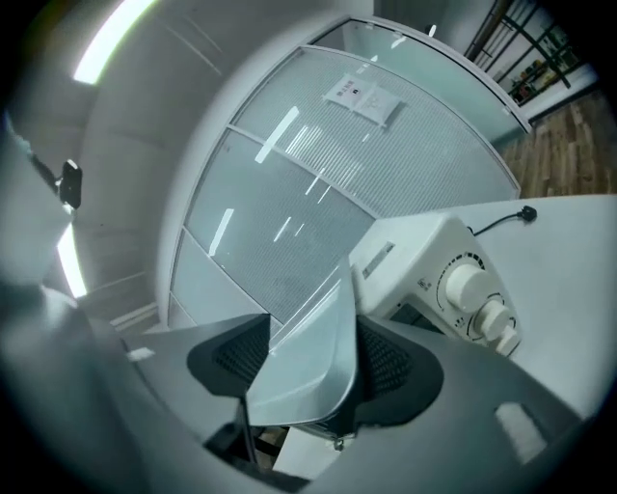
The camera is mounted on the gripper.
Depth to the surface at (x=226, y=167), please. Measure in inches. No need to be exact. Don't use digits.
Forty-two inches.
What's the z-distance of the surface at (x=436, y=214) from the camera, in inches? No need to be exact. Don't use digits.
Four inches.
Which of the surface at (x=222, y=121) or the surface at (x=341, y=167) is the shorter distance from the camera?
The surface at (x=341, y=167).
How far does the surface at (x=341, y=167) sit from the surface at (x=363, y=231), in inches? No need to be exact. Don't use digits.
Sixteen inches.
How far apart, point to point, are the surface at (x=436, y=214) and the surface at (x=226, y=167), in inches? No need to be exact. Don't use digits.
Fifty-six inches.
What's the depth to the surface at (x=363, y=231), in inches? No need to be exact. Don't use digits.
Thirty-three inches.
